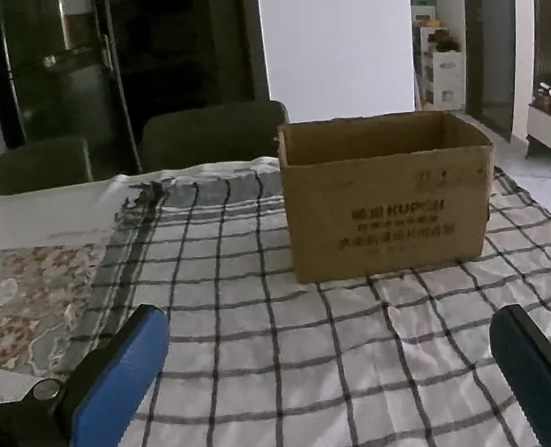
Point (110, 270) sits 21.2 inches from the camera.
Point (284, 15) is at a depth of 52.9 inches.
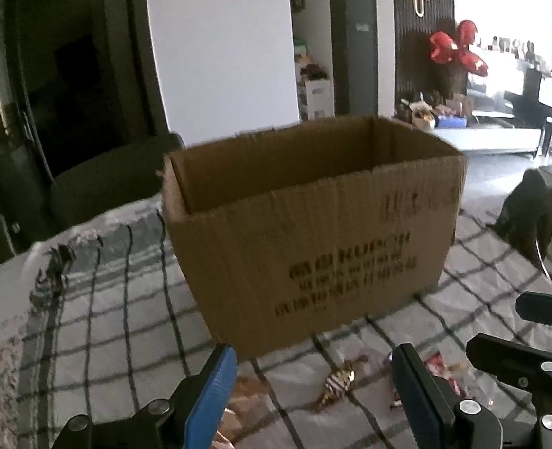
Point (395, 166) sits 7.3 inches from the camera.
Point (422, 74) is at a depth of 83.6 inches.
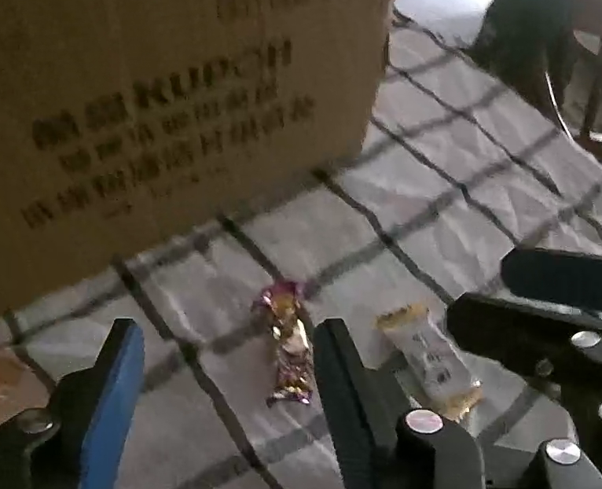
Point (145, 438) sits 6.7 inches from the camera.
Point (400, 287) is at a depth of 8.7 inches.
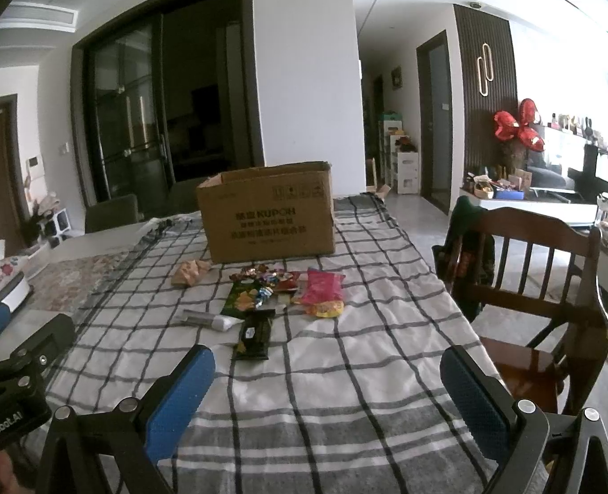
Point (323, 47) sits 50.6 inches from the camera.
Point (306, 92) is at a depth of 55.2 inches.
